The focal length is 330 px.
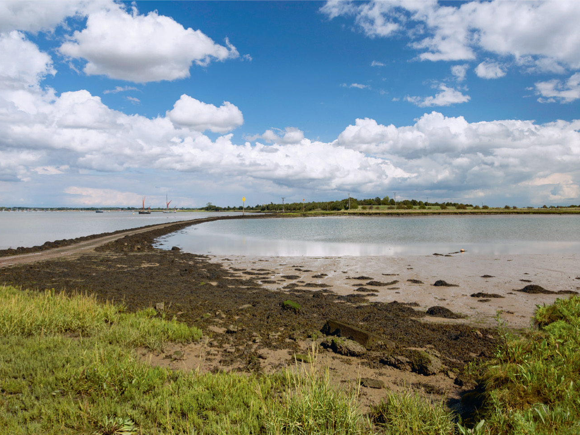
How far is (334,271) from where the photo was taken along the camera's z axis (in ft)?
59.7

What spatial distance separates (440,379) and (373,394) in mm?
1483

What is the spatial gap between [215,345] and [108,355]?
226 centimetres

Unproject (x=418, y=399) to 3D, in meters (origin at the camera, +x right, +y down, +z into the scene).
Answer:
(1.73, 2.45, 4.44)

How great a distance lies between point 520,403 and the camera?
413 centimetres

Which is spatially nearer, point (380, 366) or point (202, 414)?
point (202, 414)

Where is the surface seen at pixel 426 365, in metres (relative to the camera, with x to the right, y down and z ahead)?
(2.56, 2.77, 6.19)

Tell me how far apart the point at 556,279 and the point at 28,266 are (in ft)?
86.5

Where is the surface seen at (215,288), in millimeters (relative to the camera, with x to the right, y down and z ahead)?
(-3138, 3002, 14017)

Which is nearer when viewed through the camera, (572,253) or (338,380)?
(338,380)

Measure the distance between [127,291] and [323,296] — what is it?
7424 millimetres

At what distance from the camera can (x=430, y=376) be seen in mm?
6051

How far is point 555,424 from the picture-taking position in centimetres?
359

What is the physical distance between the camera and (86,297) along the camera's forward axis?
952 cm

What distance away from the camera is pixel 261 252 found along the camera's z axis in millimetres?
27346

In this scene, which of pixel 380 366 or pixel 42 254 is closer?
pixel 380 366

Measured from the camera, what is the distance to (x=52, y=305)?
8443mm

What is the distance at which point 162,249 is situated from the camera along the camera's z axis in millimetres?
30133

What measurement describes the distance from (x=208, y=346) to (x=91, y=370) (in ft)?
8.53

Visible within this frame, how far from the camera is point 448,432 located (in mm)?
3837

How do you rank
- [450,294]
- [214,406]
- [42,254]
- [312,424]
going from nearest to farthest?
[312,424], [214,406], [450,294], [42,254]

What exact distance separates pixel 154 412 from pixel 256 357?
2.64m

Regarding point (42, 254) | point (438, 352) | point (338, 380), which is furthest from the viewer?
point (42, 254)
